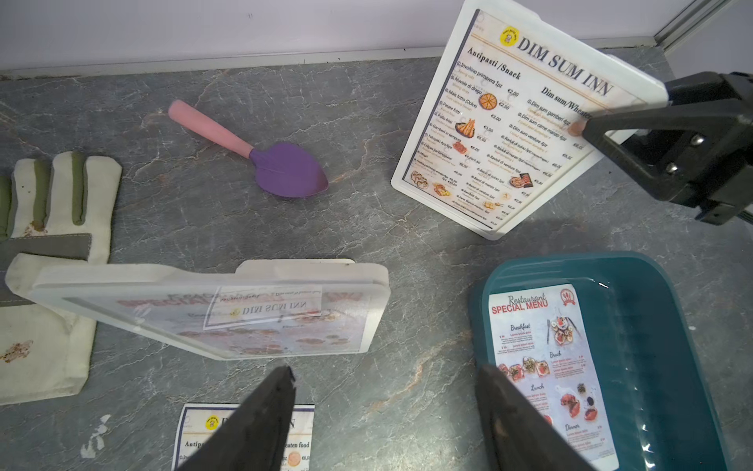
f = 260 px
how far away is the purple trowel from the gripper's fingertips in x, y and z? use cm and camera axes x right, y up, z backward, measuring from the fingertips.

(-11.8, 12.1, -26.0)

